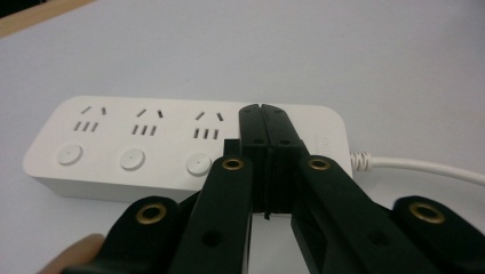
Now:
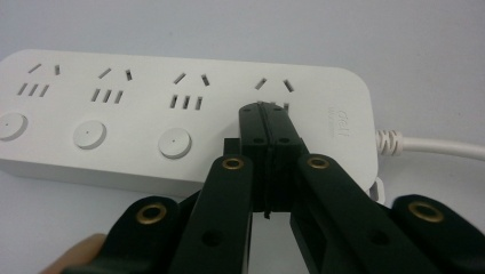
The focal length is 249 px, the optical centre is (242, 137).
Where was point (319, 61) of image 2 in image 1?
[307, 100]
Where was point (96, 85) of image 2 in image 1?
[135, 122]
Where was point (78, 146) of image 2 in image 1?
[124, 168]
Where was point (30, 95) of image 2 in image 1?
[84, 130]
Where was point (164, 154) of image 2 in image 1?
[191, 173]
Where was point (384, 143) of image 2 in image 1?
[358, 161]
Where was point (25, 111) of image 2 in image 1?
[81, 142]
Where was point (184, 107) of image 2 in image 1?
[205, 138]
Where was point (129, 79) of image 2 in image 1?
[161, 117]
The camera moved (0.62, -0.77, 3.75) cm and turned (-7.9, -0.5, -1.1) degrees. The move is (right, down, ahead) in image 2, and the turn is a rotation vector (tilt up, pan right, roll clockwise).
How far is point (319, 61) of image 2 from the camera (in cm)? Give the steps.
Match in image 1: (307, 100)
Lens distortion: small
Corrected for the turn = (307, 100) rotated by (7.9, 0.5, 1.1) degrees = (312, 65)
Shift in x = 312 - 319 = -7 px, too small to triangulate
Estimated depth ≈ 17.1 cm
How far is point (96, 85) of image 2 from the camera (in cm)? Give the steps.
Match in image 1: (135, 122)
Lens distortion: small
Corrected for the turn = (135, 122) rotated by (7.9, 0.5, 1.1) degrees = (136, 85)
Shift in x = 136 - 96 = 40 px
Pixels from centre = 136 - 242 = -106 px
Depth = (focal length * move right - pixels from centre * move ahead) / shift = (249 * 0.62 - (-106) * 3.75) / 40 = (154.38 - (-397.5)) / 40 = 551.88 / 40 = 13.8 cm
